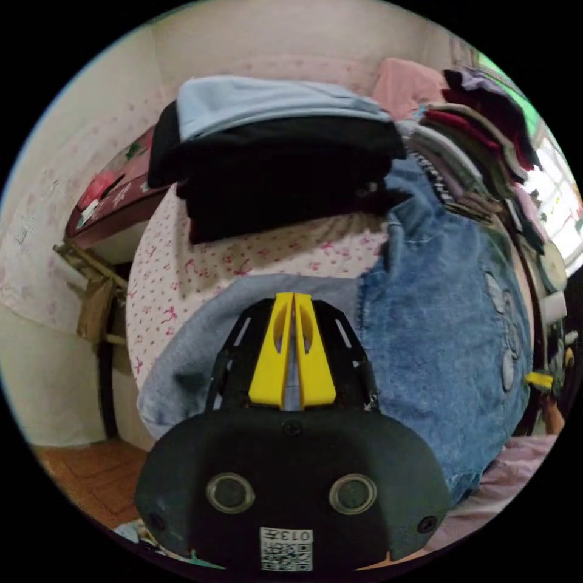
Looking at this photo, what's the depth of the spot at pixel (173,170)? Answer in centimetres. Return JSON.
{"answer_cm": 13.5}
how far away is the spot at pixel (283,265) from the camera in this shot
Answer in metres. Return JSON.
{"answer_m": 0.259}
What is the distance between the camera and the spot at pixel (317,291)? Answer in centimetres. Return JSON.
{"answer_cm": 23.2}
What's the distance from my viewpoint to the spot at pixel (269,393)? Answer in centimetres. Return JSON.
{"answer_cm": 6.2}
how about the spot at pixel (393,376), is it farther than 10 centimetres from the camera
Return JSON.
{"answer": true}
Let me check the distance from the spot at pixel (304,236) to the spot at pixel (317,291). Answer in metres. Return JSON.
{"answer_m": 0.105}
